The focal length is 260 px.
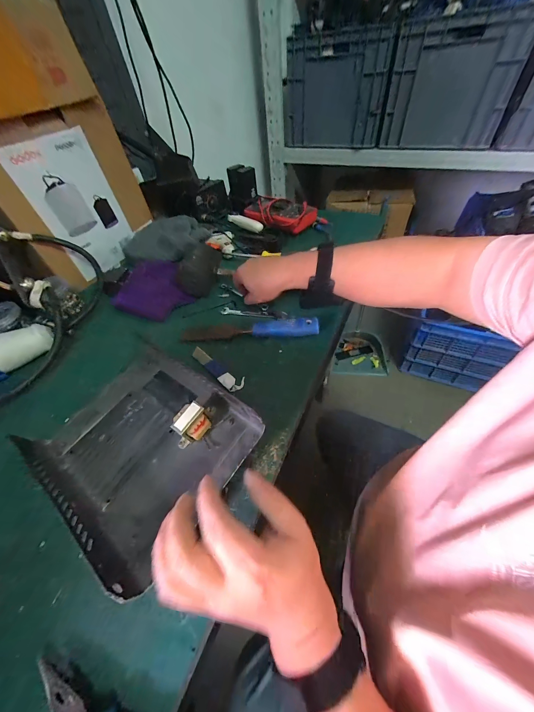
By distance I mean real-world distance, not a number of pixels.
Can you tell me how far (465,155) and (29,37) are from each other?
135.4cm

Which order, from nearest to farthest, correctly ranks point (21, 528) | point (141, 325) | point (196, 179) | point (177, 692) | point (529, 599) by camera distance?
point (529, 599) < point (177, 692) < point (21, 528) < point (141, 325) < point (196, 179)

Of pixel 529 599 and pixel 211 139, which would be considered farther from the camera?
pixel 211 139

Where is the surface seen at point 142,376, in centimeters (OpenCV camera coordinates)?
(-17.4, 2.9, 36.5)

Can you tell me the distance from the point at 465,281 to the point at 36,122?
2.257ft

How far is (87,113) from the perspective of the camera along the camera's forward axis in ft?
1.602

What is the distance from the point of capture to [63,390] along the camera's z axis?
0.412 m

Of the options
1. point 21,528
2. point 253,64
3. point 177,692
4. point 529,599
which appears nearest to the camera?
point 529,599

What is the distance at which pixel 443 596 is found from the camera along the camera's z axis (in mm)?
197

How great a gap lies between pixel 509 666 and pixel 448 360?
120.9cm

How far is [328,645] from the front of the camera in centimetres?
18.3

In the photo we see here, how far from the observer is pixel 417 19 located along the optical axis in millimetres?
843

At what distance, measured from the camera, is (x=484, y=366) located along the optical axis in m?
1.089

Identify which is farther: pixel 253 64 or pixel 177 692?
pixel 253 64

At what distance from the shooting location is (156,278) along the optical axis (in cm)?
53.1

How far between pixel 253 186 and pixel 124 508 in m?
0.768

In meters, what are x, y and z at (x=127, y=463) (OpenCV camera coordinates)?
(-0.159, 0.123, 0.298)

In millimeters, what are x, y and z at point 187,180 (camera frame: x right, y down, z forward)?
(-202, -444, 661)

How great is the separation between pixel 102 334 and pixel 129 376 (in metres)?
0.165

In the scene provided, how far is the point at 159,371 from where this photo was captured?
0.367m

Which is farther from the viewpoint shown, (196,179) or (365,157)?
(365,157)

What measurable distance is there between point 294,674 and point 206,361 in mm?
330

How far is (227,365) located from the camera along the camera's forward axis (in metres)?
0.398
